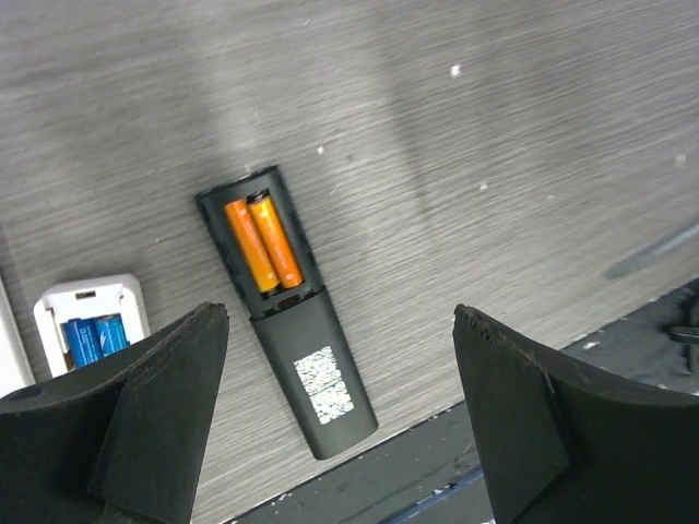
(1) Give the depth of the spot at pixel (450, 408) relative to the camera. Measure in centimeters. Roughly is fine. Answer in JSON.
Solution: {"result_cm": 27}
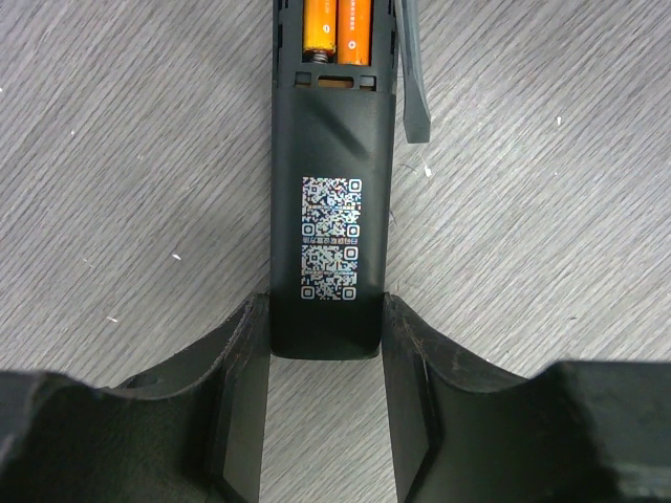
(2) Give the depth of the spot at pixel (53, 361) relative to the camera. Measure in centimeters. Roughly is fine. Answer in JSON.
Solution: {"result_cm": 15}
